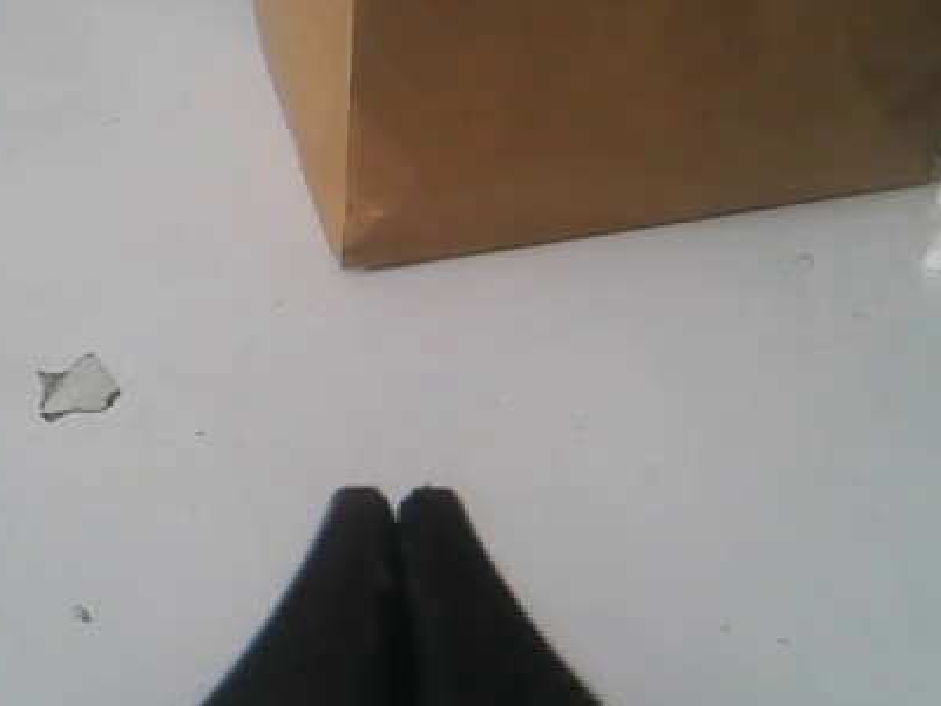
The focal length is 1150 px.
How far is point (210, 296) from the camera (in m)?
0.341
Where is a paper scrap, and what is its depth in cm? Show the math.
Location: (73, 383)
Edge pixels: (37, 404), (112, 376)
Size in pixels = √((112 - 37)² + (404 - 376)²) = 80 px
Real size ≈ 2.1 cm
Distance from the camera = focal length · real size / size in pixels = 1150 · 2.1 / 80 = 30.2 cm
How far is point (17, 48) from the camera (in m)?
0.439
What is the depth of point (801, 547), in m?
0.283
